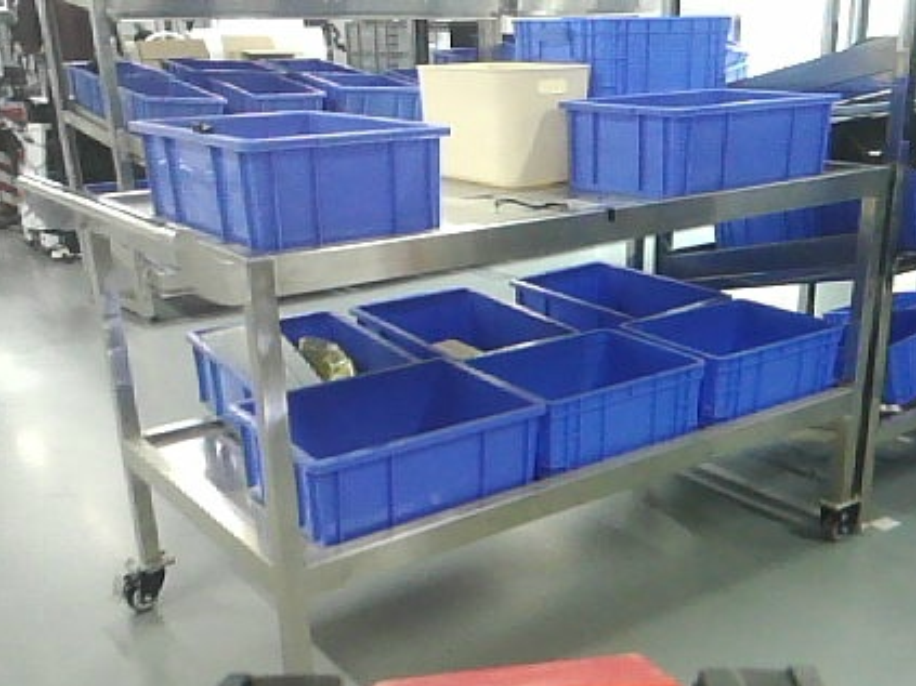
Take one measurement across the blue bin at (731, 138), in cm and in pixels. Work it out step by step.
Actual size ≈ 49.4 cm
Opposite edges: (572, 152), (829, 131)
Apparent size = sqrt((829 - 572)^2 + (152 - 131)^2) = 258 px
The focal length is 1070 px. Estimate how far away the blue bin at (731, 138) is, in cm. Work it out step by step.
Depth = focal length * actual size / apparent size = 1070 * 49.4 / 258 = 204.9 cm
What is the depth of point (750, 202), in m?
2.013
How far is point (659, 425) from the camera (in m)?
2.110
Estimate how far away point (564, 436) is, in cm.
195.5
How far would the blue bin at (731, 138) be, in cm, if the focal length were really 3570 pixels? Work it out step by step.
Depth = focal length * actual size / apparent size = 3570 * 49.4 / 258 = 683.6 cm
